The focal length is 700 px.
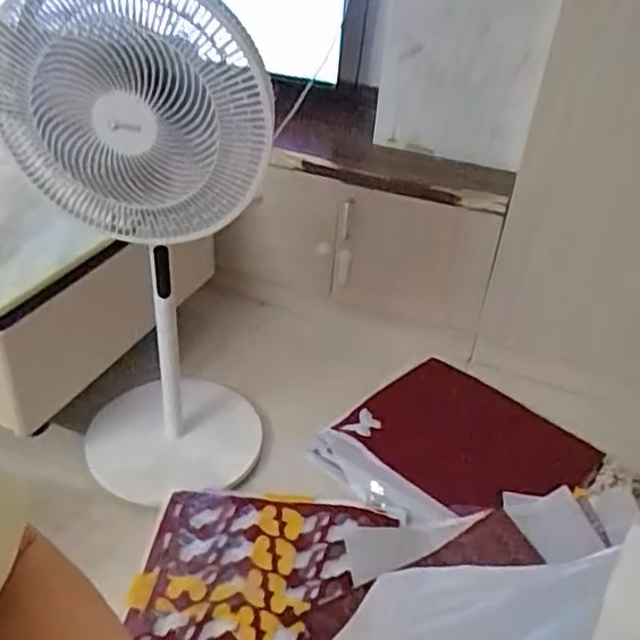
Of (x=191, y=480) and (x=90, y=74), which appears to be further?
(x=191, y=480)

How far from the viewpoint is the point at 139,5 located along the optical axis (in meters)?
0.833

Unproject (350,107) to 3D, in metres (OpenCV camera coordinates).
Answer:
(0.065, -0.463, 1.545)

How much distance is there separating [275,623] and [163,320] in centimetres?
54.8

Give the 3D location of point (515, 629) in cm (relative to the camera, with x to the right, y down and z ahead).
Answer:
(11.2, 17.7, 39.2)

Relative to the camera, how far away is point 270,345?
1793 millimetres

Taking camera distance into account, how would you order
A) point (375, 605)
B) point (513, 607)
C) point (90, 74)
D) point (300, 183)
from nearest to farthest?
point (513, 607) < point (375, 605) < point (90, 74) < point (300, 183)

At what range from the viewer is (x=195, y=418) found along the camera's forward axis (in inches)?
55.90

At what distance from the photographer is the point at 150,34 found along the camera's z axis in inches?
32.88

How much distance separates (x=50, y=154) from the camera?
93.8 centimetres

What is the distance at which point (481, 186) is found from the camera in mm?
1406

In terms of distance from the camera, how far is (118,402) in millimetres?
1430

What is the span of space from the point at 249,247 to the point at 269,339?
0.244m

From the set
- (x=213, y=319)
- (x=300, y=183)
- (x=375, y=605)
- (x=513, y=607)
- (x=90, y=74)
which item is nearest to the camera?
(x=513, y=607)

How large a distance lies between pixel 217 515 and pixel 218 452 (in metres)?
0.195

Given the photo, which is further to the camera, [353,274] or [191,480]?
[353,274]

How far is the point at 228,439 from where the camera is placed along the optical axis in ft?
4.621

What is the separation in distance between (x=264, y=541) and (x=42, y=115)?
0.755 m

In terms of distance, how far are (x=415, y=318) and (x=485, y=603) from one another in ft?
4.095

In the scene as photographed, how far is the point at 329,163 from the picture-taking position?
4.987ft

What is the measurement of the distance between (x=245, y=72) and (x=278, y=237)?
82.7cm

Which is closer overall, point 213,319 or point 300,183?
point 300,183

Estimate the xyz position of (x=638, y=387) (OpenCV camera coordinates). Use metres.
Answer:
(0.690, 0.147, 1.515)
